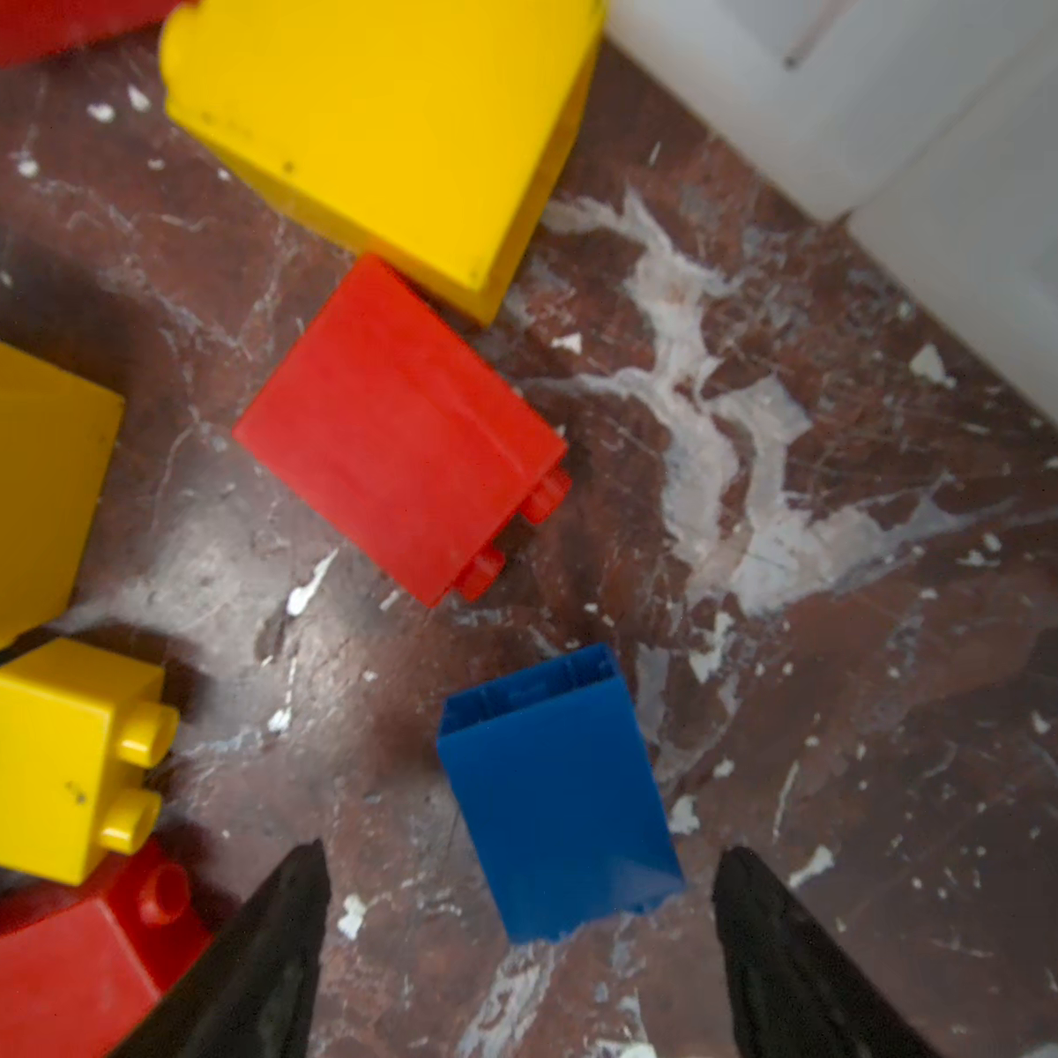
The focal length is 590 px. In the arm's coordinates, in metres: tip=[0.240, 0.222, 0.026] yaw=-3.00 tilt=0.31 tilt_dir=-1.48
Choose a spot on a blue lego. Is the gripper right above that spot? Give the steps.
Blue lego: pixel (559, 795)
Going straight down, the gripper lands at: (519, 855)
Gap right in the picture: about 0.007 m
Gap up in the picture: about 0.010 m
Picture right, in the arm's axes = (cos(yaw), sin(yaw)) = (cos(-3.00), sin(-3.00)) = (-0.990, -0.141)
Picture up, in the arm's axes = (-sin(yaw), cos(yaw)) = (0.141, -0.990)
Move = gap right * picture right + gap up * picture up = 0.007 * (-0.990, -0.141) + 0.010 * (0.141, -0.990) = (-0.006, -0.011) m
Target = tip + move = (0.240, 0.222) + (-0.006, -0.011) = (0.234, 0.211) m
Length of the move = sqrt((-0.006)^2 + (-0.011)^2) = 0.013 m
Lined up (within 0.02 m)? 0.013 < 0.02, so yes
